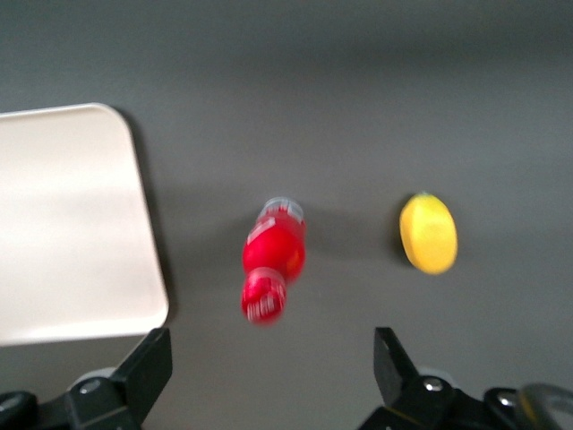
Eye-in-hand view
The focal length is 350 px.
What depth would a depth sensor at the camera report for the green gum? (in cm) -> not in this picture
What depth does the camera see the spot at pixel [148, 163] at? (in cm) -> 36.4
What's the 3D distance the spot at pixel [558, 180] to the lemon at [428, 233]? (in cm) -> 16.1
